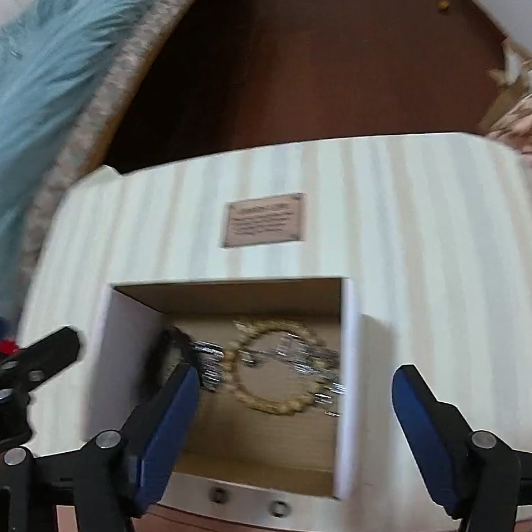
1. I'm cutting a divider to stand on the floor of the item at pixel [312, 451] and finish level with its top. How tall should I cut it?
70mm.
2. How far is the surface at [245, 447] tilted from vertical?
89 deg.
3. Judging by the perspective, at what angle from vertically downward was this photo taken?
31 deg.
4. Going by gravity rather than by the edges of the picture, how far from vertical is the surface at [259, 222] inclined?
90 deg.
